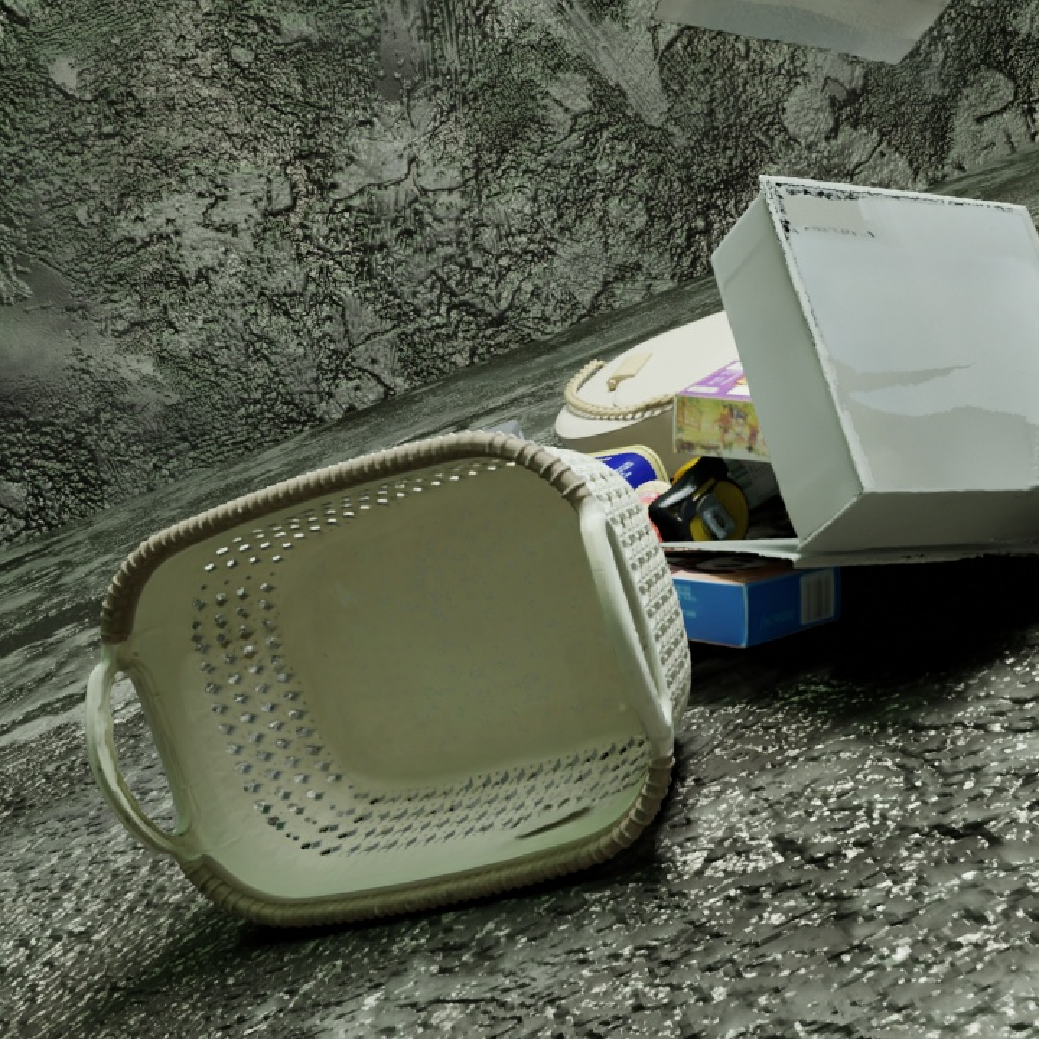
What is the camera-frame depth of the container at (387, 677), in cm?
57.8
